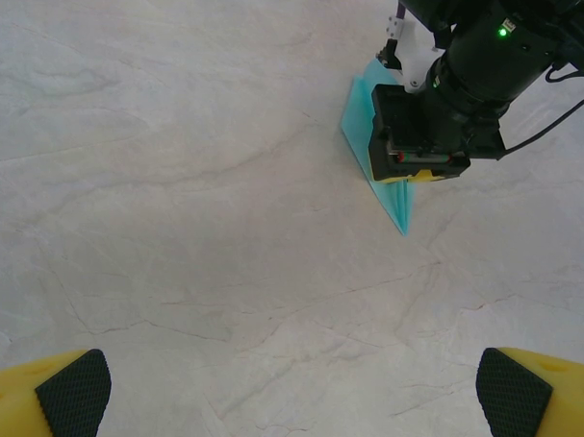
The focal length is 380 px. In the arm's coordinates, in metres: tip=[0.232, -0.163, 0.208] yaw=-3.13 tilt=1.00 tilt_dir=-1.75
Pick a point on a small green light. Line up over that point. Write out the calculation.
Small green light: pixel (503, 31)
Where the gripper would land: (211, 414)
Offset right in the image ~ 0.122 m
Offset up in the image ~ 0.179 m
Image right, in the arm's axes = (cos(yaw), sin(yaw)) = (cos(-3.13), sin(-3.13)) = (-1.000, -0.012)
Image up, in the arm's axes = (-sin(yaw), cos(yaw)) = (0.012, -1.000)
Move = offset right * image right + offset up * image up = 0.122 * (-1.000, -0.012) + 0.179 * (0.012, -1.000) = (-0.120, -0.180) m
New position = tip + move = (0.232, -0.163) + (-0.120, -0.180) = (0.112, -0.343) m
Distance to move = sqrt((-0.120)**2 + (-0.180)**2) = 0.216 m
Lined up before the move (within 0.02 m)? 0.216 >= 0.02, so no
